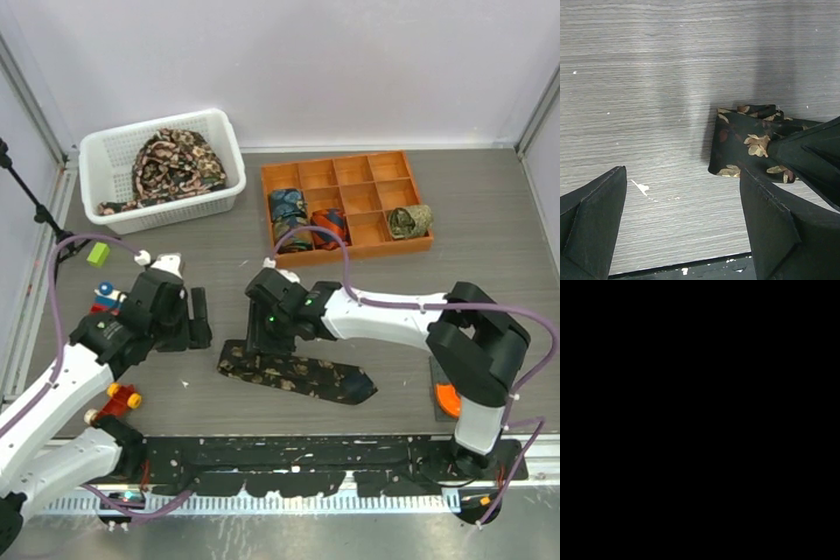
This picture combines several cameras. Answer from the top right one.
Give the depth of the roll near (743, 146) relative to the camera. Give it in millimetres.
Looks like 226mm.

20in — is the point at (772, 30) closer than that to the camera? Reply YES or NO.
YES

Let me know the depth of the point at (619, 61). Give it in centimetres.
I'd estimate 22cm.

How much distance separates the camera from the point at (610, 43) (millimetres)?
The camera is 219mm from the point at (610, 43).

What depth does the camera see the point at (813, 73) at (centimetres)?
Looks like 27cm.

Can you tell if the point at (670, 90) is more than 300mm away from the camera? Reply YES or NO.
NO

